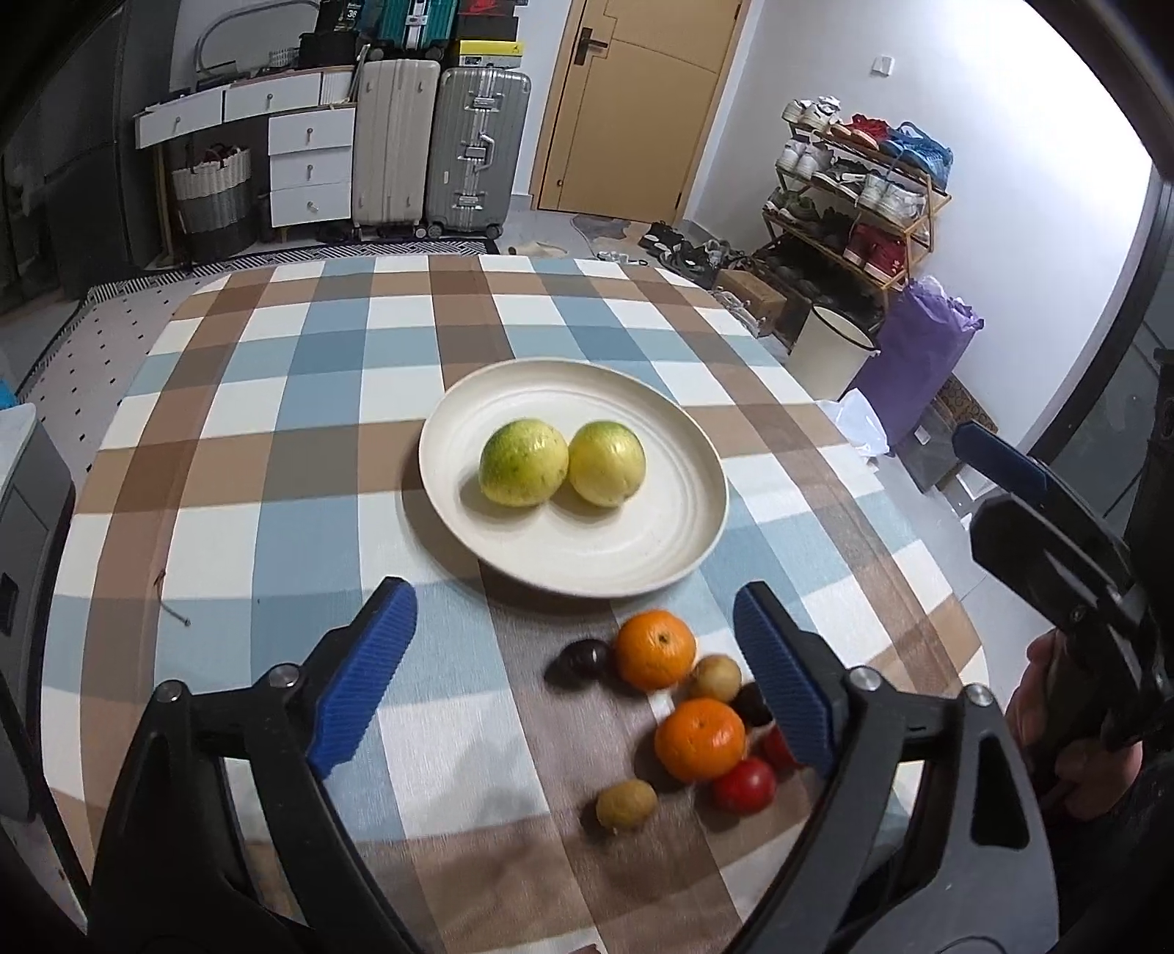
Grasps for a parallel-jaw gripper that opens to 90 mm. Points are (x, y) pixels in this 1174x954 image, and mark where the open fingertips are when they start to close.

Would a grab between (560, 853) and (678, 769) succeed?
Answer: No

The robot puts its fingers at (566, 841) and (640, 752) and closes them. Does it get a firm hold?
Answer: No

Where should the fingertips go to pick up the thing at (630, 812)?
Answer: [[592, 768], [643, 840]]

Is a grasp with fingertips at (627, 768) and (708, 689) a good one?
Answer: No

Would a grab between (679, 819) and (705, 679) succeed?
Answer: No

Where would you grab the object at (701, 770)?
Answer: [[643, 718], [762, 813]]

